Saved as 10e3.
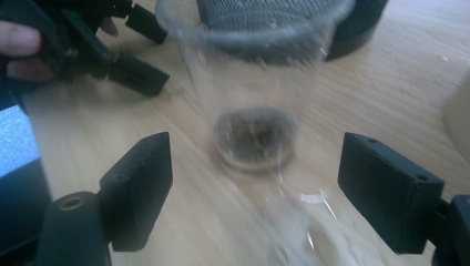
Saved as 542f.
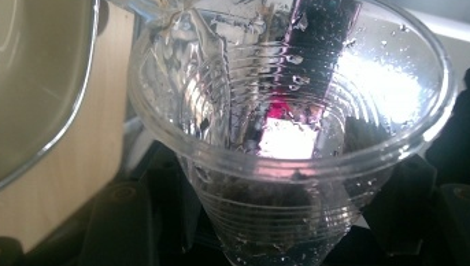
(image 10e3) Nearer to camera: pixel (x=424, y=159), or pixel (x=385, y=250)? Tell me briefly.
Pixel (x=385, y=250) sits closer.
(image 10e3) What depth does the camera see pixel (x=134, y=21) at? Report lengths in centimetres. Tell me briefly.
Depth: 23.5 centimetres.
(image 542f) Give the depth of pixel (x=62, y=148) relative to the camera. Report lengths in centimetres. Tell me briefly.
Looks like 33.3 centimetres.
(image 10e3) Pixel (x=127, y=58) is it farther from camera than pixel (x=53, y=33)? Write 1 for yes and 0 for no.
1
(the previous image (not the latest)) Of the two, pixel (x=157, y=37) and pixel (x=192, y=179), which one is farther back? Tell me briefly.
It's pixel (x=157, y=37).
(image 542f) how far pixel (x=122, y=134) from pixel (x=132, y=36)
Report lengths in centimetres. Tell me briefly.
~14.9 centimetres
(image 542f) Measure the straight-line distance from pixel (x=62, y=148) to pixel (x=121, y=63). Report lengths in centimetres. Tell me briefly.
Looks like 13.4 centimetres.
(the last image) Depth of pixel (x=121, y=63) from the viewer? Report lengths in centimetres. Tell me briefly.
Depth: 40.1 centimetres.
